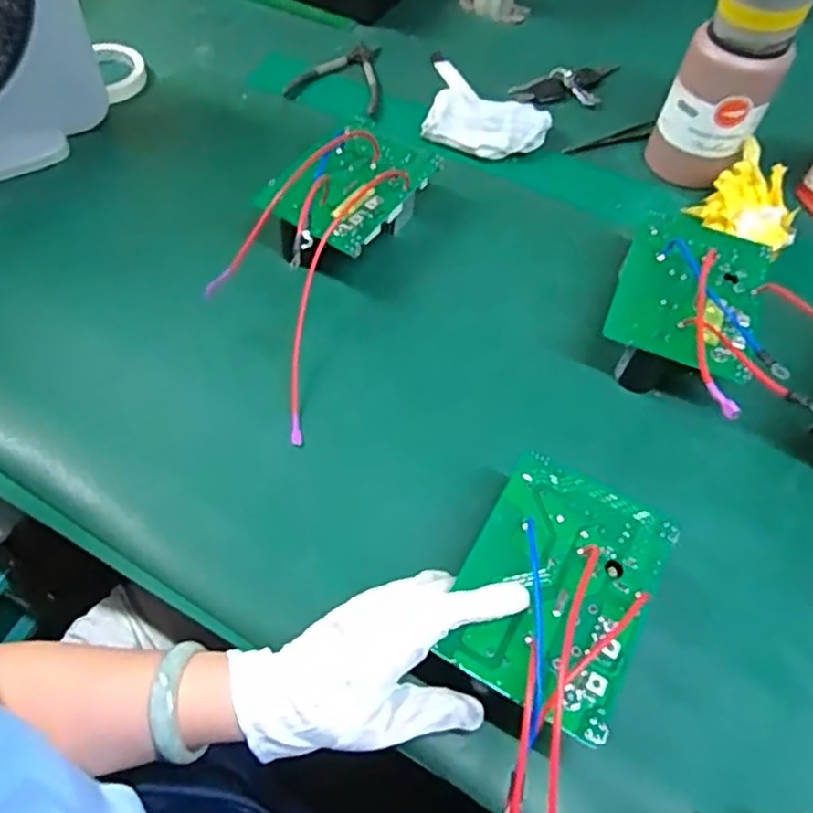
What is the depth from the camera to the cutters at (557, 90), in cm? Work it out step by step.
Edges: (509, 95), (618, 67)
Real size across the view ≈ 13.1 cm
Size in pixels = √((618 - 509)² + (95 - 67)²) = 113 px
Focal length ≈ 680 px
Depth = focal length · real size / size in pixels = 680 · 13.1 / 113 = 78.8 cm
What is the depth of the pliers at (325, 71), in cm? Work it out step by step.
Edges: (282, 91), (381, 91)
Real size across the view ≈ 11.5 cm
Size in pixels = 381 - 282 = 99 px
Depth = focal length · real size / size in pixels = 680 · 11.5 / 99 = 79.0 cm
